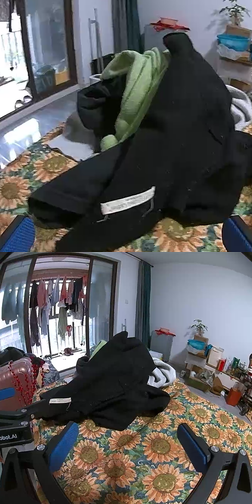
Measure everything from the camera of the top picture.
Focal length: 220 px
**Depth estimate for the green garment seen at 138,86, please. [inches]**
From the viewpoint of this photo, the green garment seen at 138,86 is 13.1 inches away.

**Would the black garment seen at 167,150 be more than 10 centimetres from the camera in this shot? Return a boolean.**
true

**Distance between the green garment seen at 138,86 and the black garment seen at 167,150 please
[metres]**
The distance from the green garment seen at 138,86 to the black garment seen at 167,150 is 0.122 metres.

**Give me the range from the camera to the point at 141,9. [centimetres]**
The camera is separated from the point at 141,9 by 255.2 centimetres.

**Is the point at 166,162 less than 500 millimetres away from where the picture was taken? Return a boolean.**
true

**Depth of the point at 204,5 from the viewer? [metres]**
The camera is separated from the point at 204,5 by 2.083 metres.

